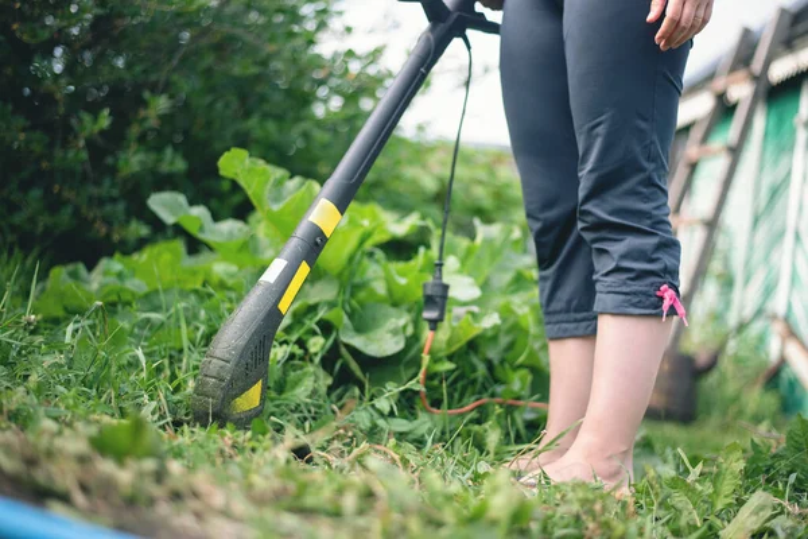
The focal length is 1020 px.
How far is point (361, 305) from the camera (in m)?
1.560
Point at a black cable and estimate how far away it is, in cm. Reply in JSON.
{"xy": [438, 284], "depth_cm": 144.4}
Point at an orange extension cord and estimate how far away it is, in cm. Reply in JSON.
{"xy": [467, 406], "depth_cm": 148.4}
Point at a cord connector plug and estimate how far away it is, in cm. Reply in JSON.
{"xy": [435, 302], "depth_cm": 144.4}
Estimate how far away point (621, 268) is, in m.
1.246
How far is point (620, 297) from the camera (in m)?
1.237
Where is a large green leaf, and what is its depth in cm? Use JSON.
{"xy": [201, 223], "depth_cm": 157.6}
